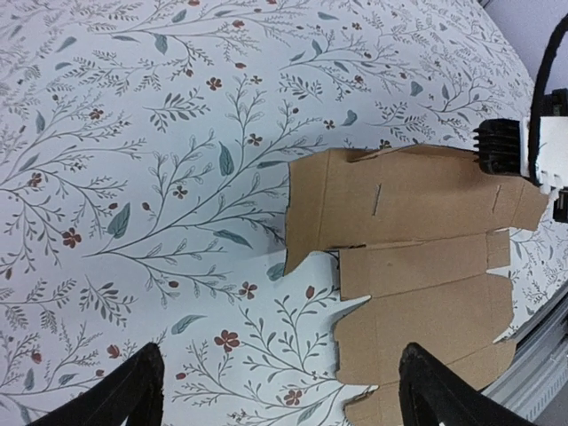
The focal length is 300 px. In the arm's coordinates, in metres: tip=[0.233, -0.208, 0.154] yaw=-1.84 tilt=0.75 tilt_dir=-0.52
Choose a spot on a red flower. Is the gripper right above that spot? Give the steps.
Red flower: at (229, 341)
Where the gripper would land: (240, 324)
Gap right in the picture ≈ -0.010 m
Gap up in the picture ≈ -0.014 m
Picture right, in the arm's axes = (cos(yaw), sin(yaw)) = (cos(-1.84), sin(-1.84)) = (-0.266, -0.964)
Picture up, in the arm's axes = (-sin(yaw), cos(yaw)) = (0.964, -0.266)
Move = gap right × picture right + gap up × picture up = -0.010 × (-0.266, -0.964) + (-0.014) × (0.964, -0.266) = (-0.011, 0.013) m
New position = tip + move = (0.233, -0.208) + (-0.011, 0.013) = (0.222, -0.195) m
Length of the move = √((-0.011)² + 0.013²) = 0.017 m
Lined up (within 0.02 m)? 0.017 < 0.02, so yes
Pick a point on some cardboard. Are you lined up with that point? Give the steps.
Cardboard: at (414, 219)
Where the gripper would land: (240, 324)
Gap right in the picture ≈ 0.161 m
Gap up in the picture ≈ 0.093 m
Picture right, in the arm's axes = (cos(yaw), sin(yaw)) = (cos(-1.84), sin(-1.84)) = (-0.266, -0.964)
Picture up, in the arm's axes = (-sin(yaw), cos(yaw)) = (0.964, -0.266)
Move = gap right × picture right + gap up × picture up = 0.161 × (-0.266, -0.964) + 0.093 × (0.964, -0.266) = (0.047, -0.180) m
New position = tip + move = (0.233, -0.208) + (0.047, -0.180) = (0.280, -0.388) m
Length of the move = √(0.047² + (-0.180)²) = 0.186 m
Lined up (within 0.02 m)? 0.186 ≥ 0.02, so no
